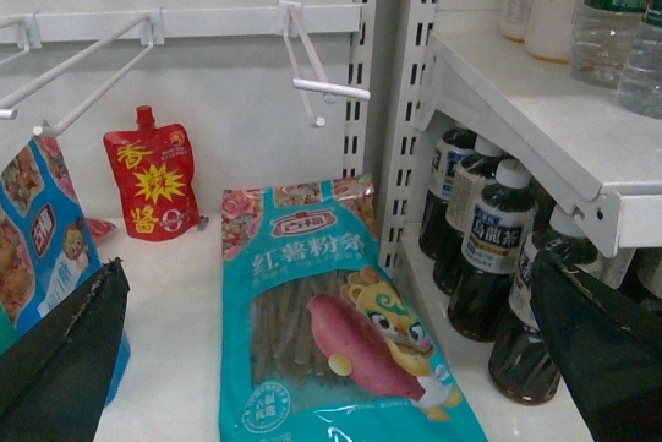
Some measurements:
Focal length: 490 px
Query: Does the teal noodle packet appear on the left or right relative to the tool tip?
Result: right
Query: How far forward must the end effector still travel before its fingertips draw level with the teal noodle packet (mm)? Just the number.
Result: 238
